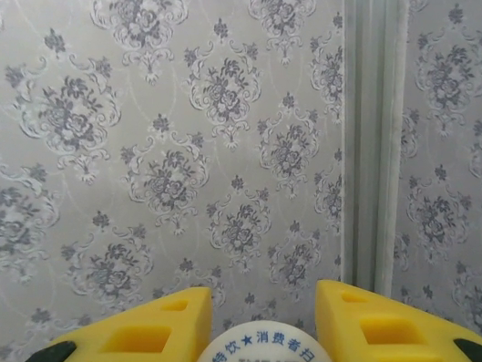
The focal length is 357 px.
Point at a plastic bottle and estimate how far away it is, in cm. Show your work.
Position in the image: (264, 359)
Edges: (203, 352), (325, 352)
Span in the image = 325 - 203 = 122 px
Physical span ≈ 2.4 cm
Distance = focal length × physical span / span in the image = 357 × 2.4 / 122 = 7.0 cm
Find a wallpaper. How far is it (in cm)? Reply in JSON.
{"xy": [148, 129], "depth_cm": 27.1}
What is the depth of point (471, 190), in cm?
28.8
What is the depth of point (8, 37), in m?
0.217
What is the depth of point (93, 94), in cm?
24.7
